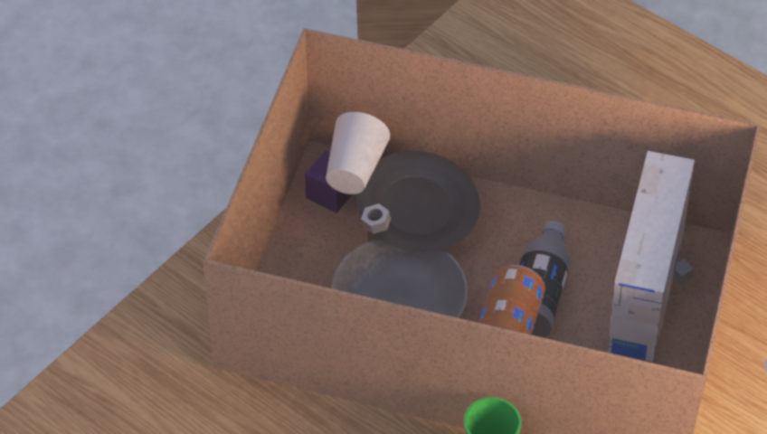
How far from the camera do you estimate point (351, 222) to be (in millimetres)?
2640

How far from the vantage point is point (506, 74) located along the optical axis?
2520 millimetres

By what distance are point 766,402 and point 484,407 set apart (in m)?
0.374

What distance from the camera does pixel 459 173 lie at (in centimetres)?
261.2

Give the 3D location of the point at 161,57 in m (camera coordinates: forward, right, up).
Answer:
(4.129, -0.465, 0.334)

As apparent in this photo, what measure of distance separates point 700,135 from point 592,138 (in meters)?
0.144

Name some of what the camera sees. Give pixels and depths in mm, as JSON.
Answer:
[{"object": "nut", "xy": [374, 213], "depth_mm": 2549}, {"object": "box", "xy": [649, 256], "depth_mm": 2392}]

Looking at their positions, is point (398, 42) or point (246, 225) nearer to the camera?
point (246, 225)

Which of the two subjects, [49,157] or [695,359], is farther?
[49,157]

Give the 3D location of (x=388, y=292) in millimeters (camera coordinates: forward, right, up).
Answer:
(2563, 6, -98)

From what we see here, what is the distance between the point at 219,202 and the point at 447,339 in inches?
64.47

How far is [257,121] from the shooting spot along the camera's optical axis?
4.019 m

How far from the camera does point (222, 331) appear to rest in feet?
7.955

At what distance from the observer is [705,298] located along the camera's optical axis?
2.566m

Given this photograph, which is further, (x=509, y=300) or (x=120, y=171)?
(x=120, y=171)

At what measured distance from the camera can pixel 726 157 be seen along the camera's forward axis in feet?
8.283

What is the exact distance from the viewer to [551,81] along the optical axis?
8.233 ft

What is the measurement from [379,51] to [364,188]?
0.179 metres
